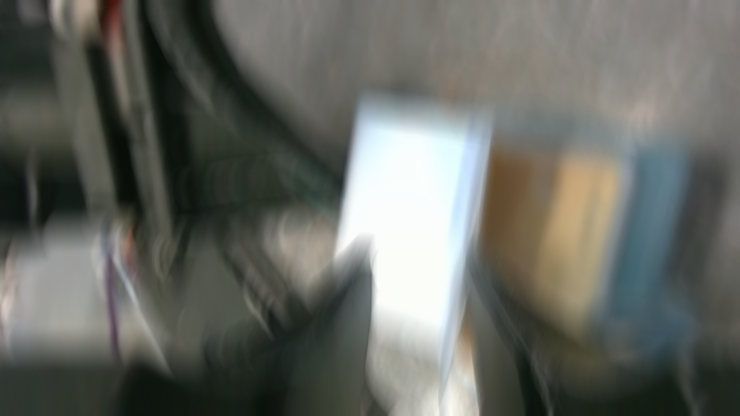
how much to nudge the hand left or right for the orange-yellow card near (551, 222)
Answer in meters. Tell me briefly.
0.046 meters right, more or less.

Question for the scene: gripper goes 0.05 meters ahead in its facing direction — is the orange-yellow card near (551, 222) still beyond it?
No.

